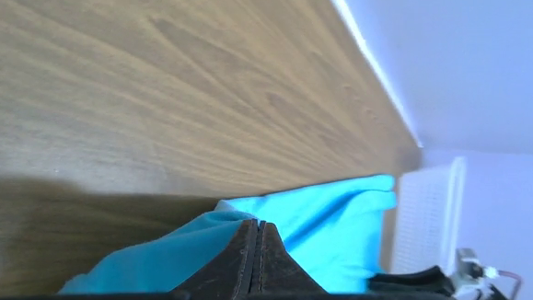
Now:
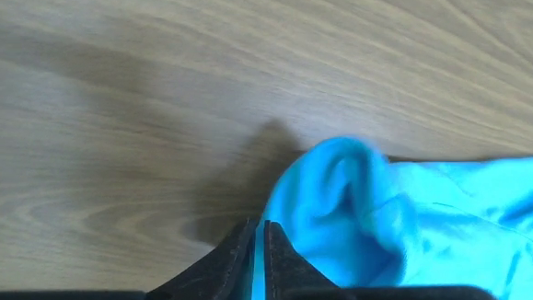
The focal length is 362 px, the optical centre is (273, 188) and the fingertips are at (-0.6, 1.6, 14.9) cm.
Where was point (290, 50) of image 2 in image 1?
[13, 98]
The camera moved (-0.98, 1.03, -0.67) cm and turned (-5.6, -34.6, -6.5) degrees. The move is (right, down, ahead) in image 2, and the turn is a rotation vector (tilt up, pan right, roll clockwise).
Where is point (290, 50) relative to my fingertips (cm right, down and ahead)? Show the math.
Match in image 1: (13, 98)
Lens distortion: small, but the point shifts too little to triangulate reliably
Depth by eye: about 18.3 cm
Right of the camera = (x - centre x) * depth / focal length = (290 - 273) * 18.3 / 362 = 0.9 cm
Down from the camera = (y - centre y) * depth / focal length = (50 - 188) * 18.3 / 362 = -7.0 cm
Offset = (right, down, depth) - fingertips = (0.9, -7.0, 18.3) - (-0.6, 1.6, 14.9) = (1.5, -8.6, 3.4) cm
If I closed now, would that point be between the fingertips? no
